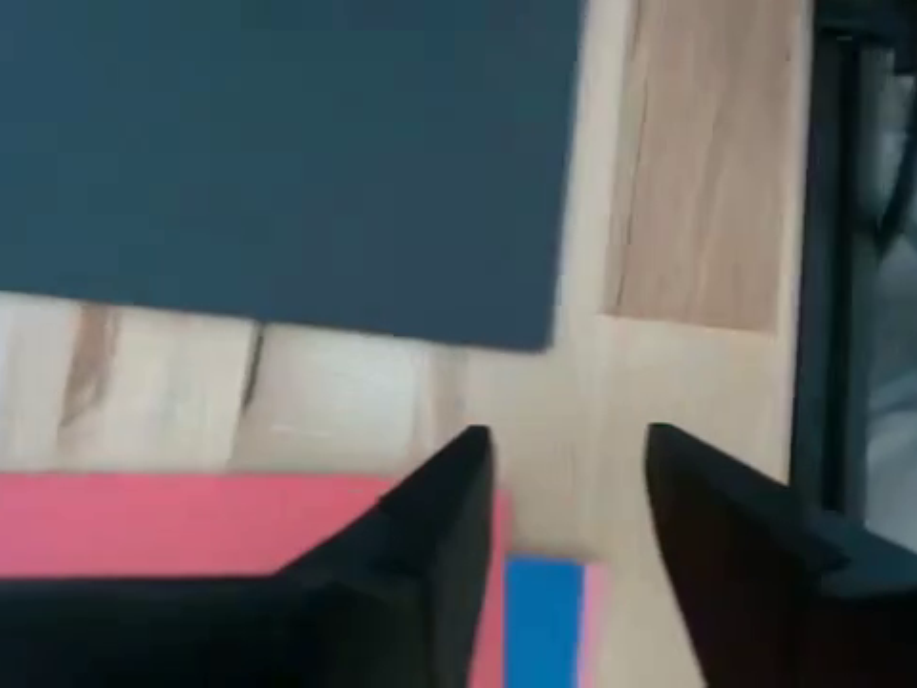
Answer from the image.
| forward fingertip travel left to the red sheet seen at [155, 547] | 26 mm. |
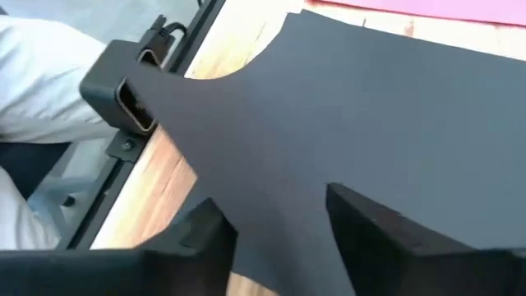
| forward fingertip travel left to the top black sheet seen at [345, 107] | 111 mm. |
